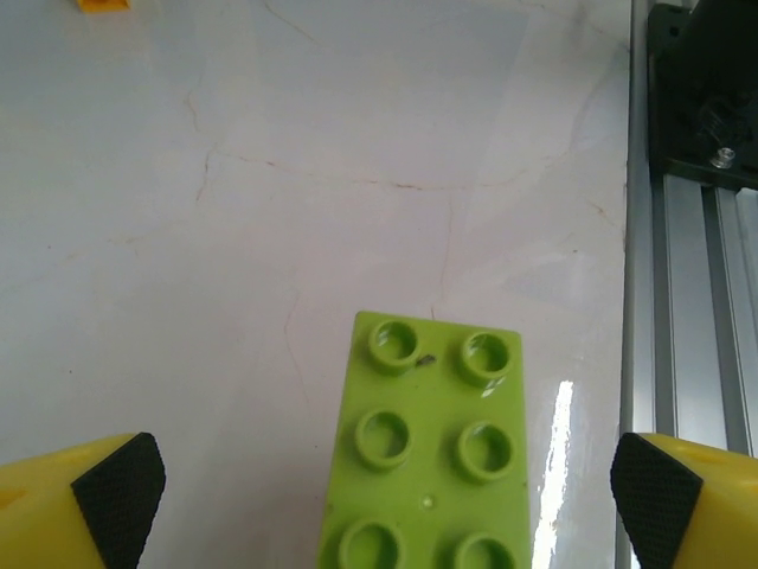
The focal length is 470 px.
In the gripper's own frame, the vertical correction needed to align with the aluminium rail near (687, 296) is 3.4 cm down.
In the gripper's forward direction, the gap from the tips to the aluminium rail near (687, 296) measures 13.6 cm.
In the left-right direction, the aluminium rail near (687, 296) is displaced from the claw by 15.1 cm to the right.
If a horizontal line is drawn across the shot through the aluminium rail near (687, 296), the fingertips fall below it.
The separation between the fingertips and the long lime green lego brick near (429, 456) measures 2.1 cm.
